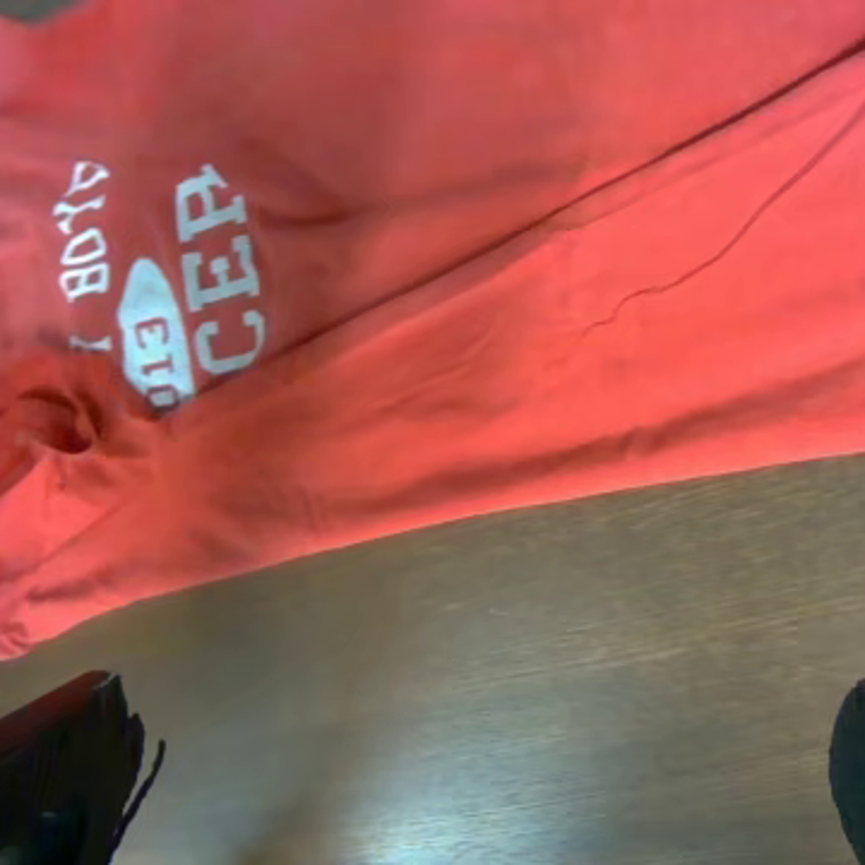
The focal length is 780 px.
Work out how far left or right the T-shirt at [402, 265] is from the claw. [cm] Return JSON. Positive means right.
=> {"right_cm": -4.1}
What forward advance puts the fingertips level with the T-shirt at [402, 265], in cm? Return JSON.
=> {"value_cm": 29.9}
